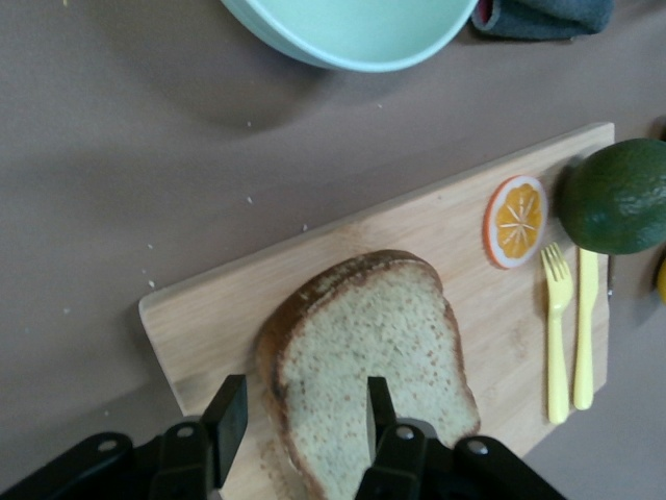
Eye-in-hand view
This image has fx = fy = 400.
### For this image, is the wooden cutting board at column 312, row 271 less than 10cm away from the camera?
No.

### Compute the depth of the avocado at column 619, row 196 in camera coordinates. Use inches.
8.9in.

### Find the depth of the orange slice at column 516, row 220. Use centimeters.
24.8cm.

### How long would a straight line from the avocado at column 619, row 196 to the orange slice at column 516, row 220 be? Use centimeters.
5.5cm.

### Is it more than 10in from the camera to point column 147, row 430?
No.

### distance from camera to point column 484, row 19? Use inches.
8.4in.

